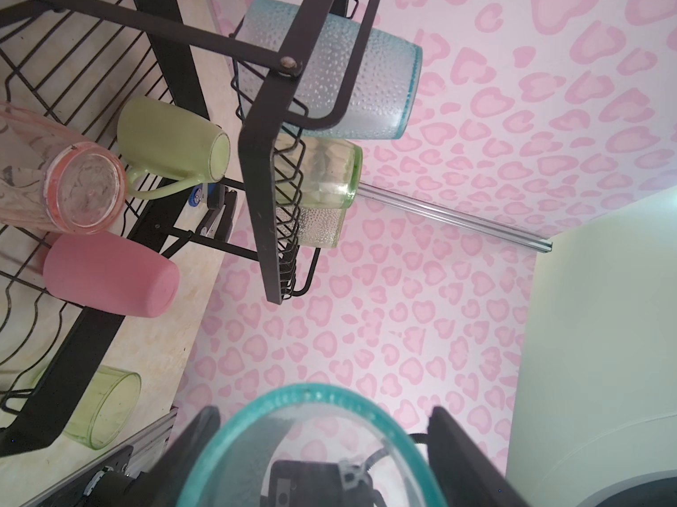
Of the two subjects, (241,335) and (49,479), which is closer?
(49,479)

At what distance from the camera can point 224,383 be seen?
2.723 feet

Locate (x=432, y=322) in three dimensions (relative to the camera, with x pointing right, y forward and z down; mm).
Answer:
(284, 928, 199)

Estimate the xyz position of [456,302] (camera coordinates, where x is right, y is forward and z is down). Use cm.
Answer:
(36.2, 94.6, 14.3)

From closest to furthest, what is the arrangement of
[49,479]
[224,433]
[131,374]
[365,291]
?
[224,433]
[131,374]
[49,479]
[365,291]

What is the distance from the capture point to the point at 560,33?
441 mm

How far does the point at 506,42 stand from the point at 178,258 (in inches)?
26.10

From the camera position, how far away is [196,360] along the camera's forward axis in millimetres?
833

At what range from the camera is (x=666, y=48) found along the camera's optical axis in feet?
1.412

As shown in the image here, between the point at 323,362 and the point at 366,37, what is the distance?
2.656 ft

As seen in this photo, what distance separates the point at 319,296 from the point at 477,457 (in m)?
0.844

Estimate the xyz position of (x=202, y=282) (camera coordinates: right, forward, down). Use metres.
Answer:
(-0.344, 0.734, 0.068)

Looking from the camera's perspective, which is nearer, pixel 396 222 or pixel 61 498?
pixel 61 498

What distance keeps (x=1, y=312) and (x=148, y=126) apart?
224mm

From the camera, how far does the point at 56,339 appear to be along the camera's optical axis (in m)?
0.324

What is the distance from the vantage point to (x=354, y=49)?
0.180 meters

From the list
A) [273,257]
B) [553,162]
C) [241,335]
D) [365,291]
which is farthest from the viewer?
[365,291]

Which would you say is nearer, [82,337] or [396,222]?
[82,337]

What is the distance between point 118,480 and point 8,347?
33.8cm

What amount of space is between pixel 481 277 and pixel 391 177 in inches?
16.27

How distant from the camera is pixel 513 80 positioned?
0.522 metres

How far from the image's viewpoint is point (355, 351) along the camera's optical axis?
2.915 feet

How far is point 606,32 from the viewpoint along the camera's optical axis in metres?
0.428
